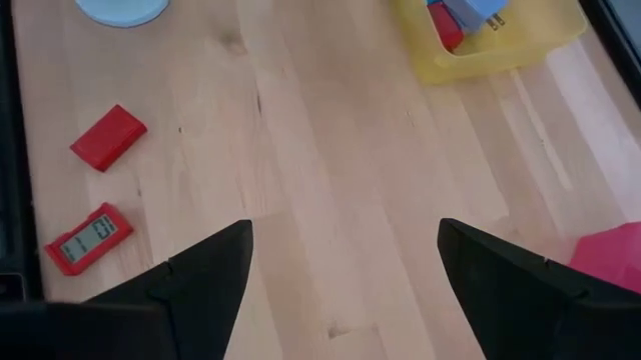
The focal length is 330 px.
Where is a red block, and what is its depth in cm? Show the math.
Location: (112, 135)
Edges: (85, 160), (131, 116)
Apparent span = sqrt((131 - 85)^2 + (160 - 116)^2) = 64 px
Actual span ≈ 6.0 cm
Distance = focal length * actual span / apparent span = 330 * 6.0 / 64 = 30.9 cm
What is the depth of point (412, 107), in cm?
38.5
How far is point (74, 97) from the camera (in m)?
0.339
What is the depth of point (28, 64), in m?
0.342
